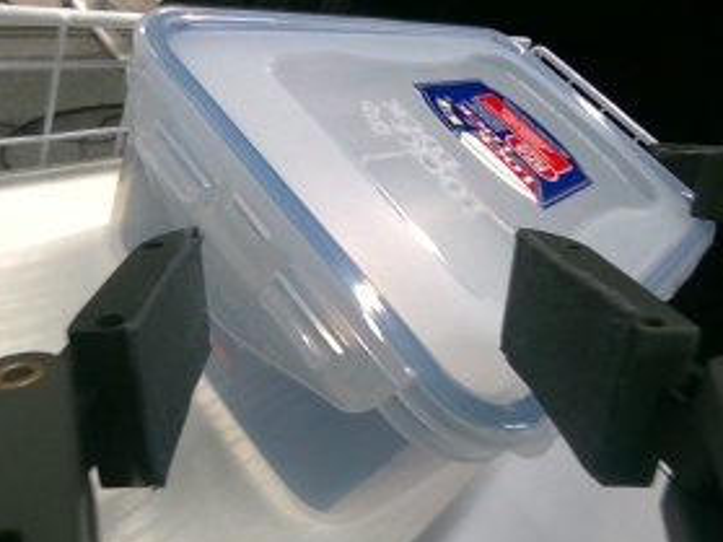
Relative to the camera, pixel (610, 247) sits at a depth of 165 mm.
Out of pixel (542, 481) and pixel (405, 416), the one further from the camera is pixel (542, 481).
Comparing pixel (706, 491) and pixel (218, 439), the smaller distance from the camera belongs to pixel (706, 491).
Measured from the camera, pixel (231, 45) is 135 mm away.
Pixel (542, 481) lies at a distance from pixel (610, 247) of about 370 mm.
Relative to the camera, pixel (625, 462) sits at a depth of 83 mm.
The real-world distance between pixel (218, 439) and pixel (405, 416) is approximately 63 mm.
